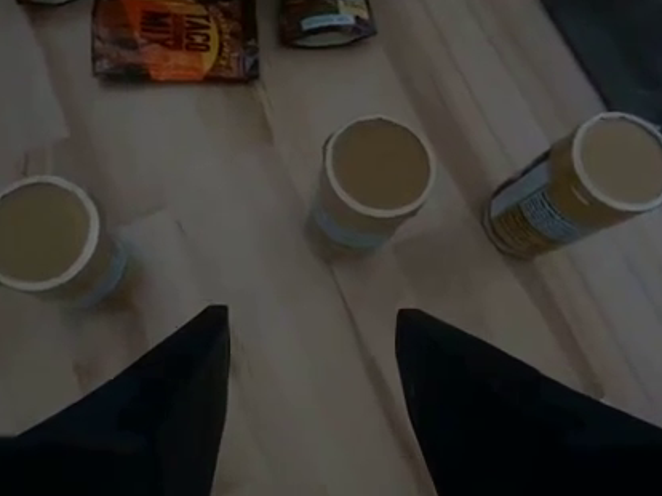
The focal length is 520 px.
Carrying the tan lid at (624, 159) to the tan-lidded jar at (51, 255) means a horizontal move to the left in the frame.
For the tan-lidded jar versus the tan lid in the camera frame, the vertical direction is down.
